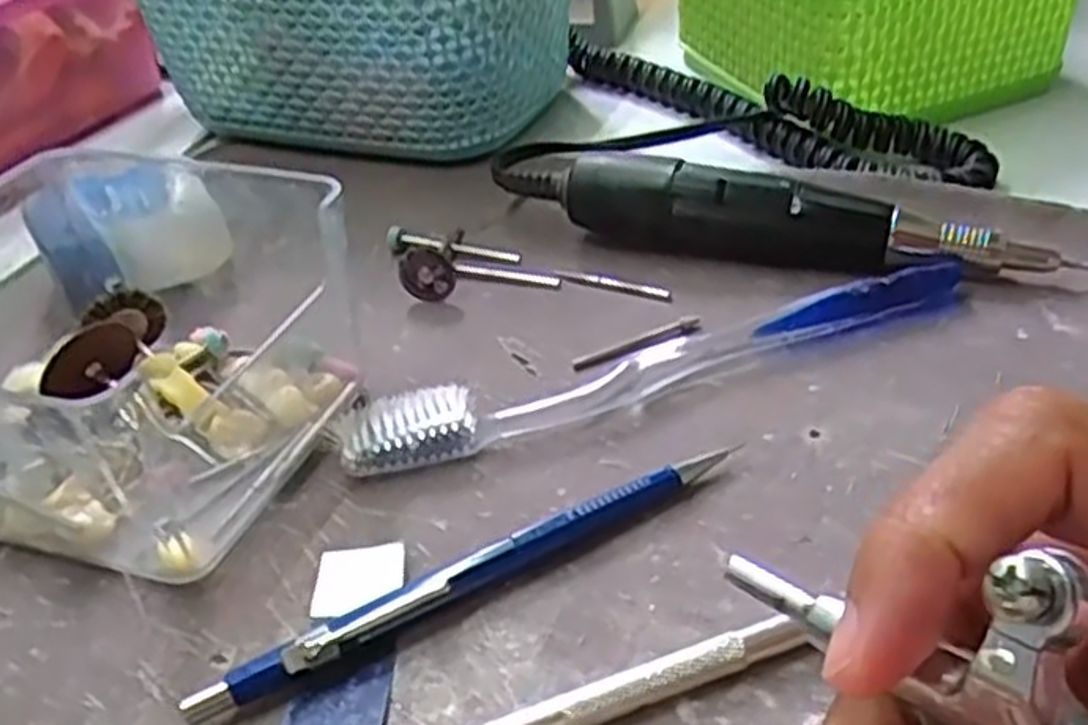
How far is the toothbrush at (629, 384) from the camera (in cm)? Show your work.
Edge pixels: (339, 448), (960, 297)
Actual size across the view ≈ 18.2 cm
Apparent size = √((960 − 339)² + (448 − 297)²) = 639 px
Focal length ≈ 1010 px
Distance from the camera = focal length × actual size / apparent size = 1010 × 18.2 / 639 = 28.8 cm
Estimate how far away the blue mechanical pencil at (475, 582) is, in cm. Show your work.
Edge pixels: (184, 713), (732, 450)
Actual size across the view ≈ 13.9 cm
Apparent size = √((732 − 184)² + (713 − 450)²) = 608 px
Distance from the camera = focal length × actual size / apparent size = 1010 × 13.9 / 608 = 23.1 cm
